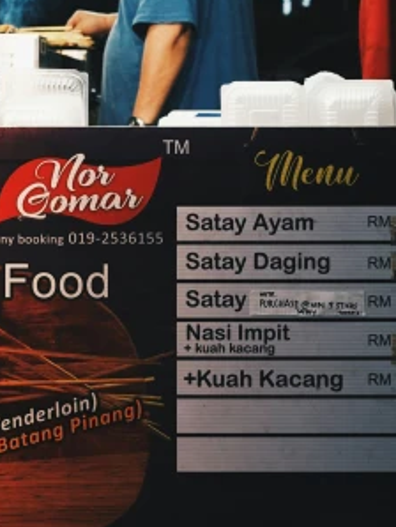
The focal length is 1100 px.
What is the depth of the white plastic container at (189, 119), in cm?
254.7
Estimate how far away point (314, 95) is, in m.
2.51
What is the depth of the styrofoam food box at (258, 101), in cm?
250.2
